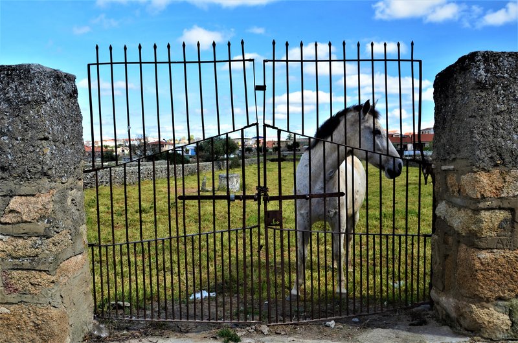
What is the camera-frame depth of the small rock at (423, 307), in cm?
390.2
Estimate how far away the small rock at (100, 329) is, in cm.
354.9
